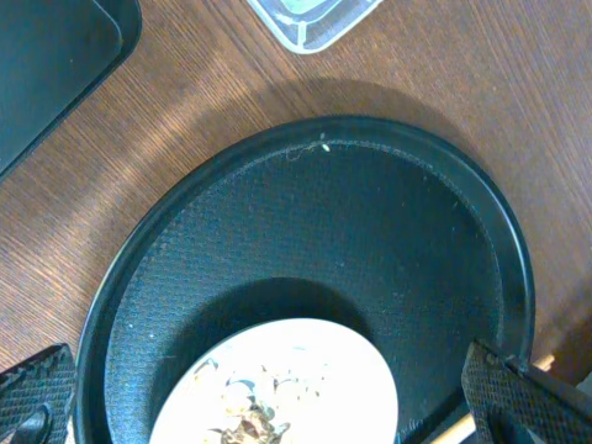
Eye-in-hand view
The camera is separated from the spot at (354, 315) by 0.31 m.
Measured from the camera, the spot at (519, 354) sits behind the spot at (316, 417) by 0.06 m.
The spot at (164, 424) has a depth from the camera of 0.26 m.
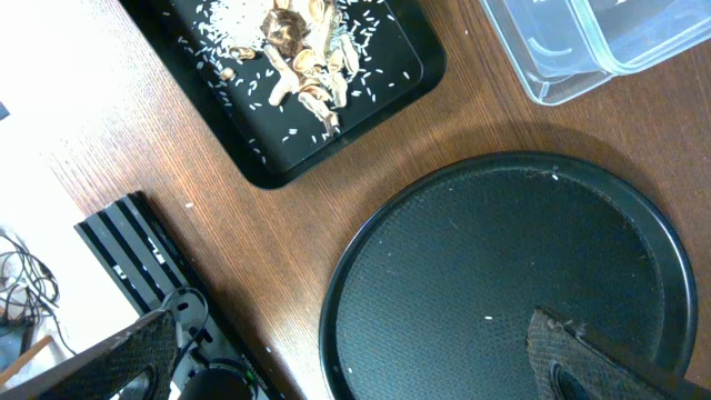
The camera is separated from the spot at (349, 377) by 0.37 m.
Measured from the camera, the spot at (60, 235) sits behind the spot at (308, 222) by 0.84 m.
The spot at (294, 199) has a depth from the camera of 0.34 m.
